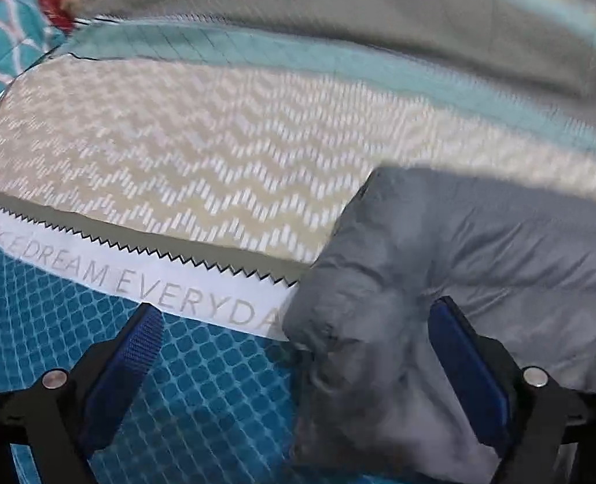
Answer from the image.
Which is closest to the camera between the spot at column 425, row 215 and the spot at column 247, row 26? The spot at column 425, row 215 is in front.
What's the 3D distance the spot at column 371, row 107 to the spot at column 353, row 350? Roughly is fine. Roughly 0.32 m.
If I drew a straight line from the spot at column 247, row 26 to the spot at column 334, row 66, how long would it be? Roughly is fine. ~0.15 m
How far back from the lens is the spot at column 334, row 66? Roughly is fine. About 0.43 m from the camera.
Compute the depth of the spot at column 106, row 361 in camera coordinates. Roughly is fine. Close to 0.08 m.
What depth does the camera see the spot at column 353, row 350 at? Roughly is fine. About 0.16 m.
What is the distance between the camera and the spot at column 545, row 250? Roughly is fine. 0.19 m or so.
